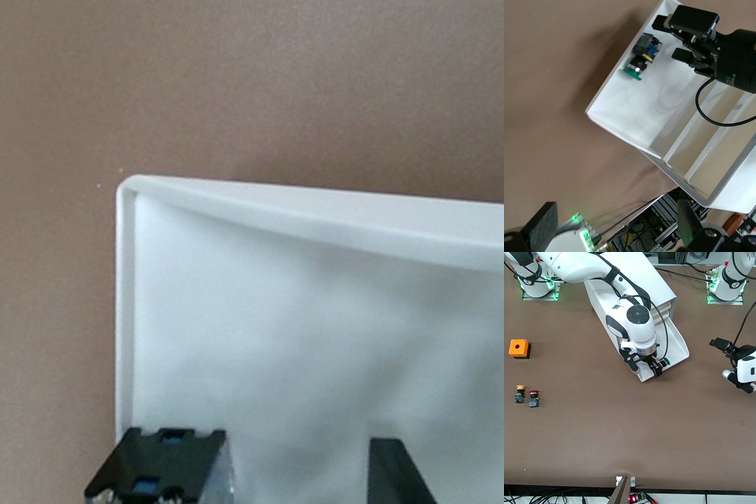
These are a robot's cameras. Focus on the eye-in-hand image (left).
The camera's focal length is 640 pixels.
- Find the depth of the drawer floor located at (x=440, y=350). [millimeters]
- Roughly 183 millimeters.
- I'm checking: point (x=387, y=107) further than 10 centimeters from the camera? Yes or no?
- Yes.
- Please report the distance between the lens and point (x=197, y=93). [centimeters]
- Roughly 23.9 centimeters.
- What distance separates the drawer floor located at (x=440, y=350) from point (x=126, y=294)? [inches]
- Roughly 3.5 inches.
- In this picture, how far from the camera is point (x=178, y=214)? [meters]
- Roughly 0.177 meters.
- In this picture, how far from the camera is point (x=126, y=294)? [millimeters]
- Roughly 183 millimeters.
